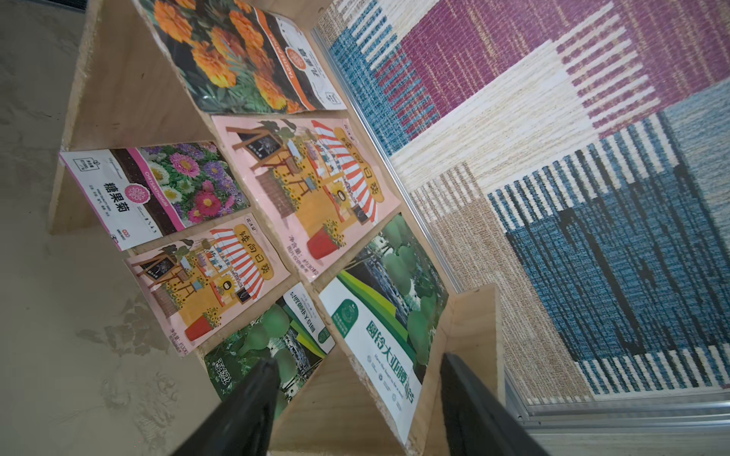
Query: Please estimate the fingertips' distance from the green gourd seed bag at column 378, row 324.
Result: ~11 cm
